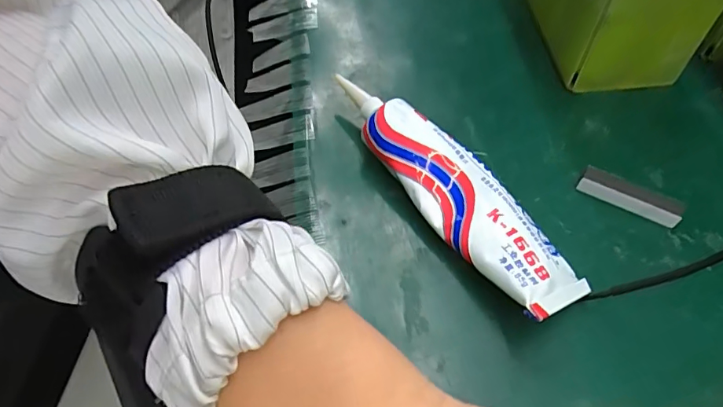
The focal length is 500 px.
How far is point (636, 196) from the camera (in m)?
0.259
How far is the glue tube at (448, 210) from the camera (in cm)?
25.5
